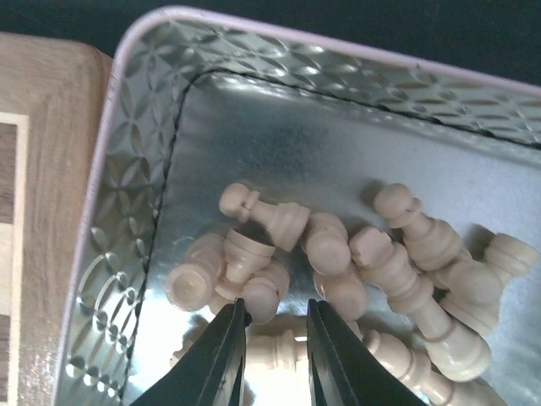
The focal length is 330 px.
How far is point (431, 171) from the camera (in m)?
0.11
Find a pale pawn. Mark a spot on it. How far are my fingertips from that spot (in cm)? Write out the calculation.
Where the fingertips would meet: at (276, 319), depth ≈ 9.6 cm
Pale pawn: at (284, 220), depth ≈ 10.3 cm
Forward = object depth − fingertip depth = 10.3 − 9.6 = 0.7 cm
Right of the fingertips ≈ 0.3 cm
Down from the fingertips ≈ -2.8 cm
Total distance = √(forward² + right² + down²) = √(0.7² + 0.3² + (-2.8)²) = 2.9 cm
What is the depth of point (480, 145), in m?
0.11
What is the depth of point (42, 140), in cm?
9.6
